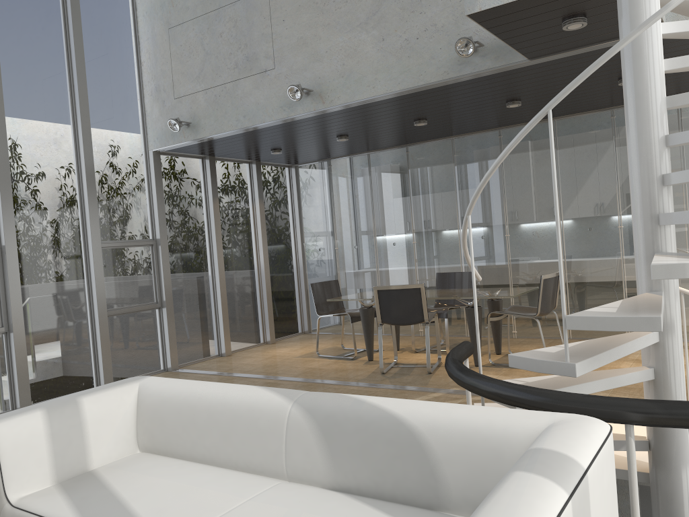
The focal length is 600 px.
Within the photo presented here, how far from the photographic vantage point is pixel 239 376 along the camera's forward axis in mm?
6634

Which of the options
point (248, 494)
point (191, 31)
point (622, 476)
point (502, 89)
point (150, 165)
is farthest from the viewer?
point (150, 165)

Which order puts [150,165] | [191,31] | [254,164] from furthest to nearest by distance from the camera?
[254,164], [150,165], [191,31]

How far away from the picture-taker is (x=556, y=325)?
739 cm

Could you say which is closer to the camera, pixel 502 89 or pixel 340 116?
pixel 502 89

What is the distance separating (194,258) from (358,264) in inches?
96.7

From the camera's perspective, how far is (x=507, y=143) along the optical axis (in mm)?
7550

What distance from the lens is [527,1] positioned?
3472mm

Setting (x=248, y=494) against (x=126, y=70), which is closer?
(x=248, y=494)

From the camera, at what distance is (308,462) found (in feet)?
8.23

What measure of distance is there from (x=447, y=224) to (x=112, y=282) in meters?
4.31

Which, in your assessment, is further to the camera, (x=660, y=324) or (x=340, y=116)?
(x=340, y=116)

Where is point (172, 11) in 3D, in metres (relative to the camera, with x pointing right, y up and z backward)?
(-1.98, 2.84, -6.86)

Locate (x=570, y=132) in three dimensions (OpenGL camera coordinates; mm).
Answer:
(2707, 1505, -7155)

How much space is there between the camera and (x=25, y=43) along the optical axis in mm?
6103

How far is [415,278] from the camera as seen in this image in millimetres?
8389

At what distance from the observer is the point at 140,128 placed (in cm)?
722

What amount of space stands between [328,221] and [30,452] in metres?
6.73

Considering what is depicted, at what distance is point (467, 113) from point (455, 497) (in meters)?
5.10

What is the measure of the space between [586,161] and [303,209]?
168 inches

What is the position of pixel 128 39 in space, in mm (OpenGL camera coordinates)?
(-2583, 2623, -7147)

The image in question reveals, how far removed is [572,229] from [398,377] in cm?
296

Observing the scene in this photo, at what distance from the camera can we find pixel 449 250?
8124mm
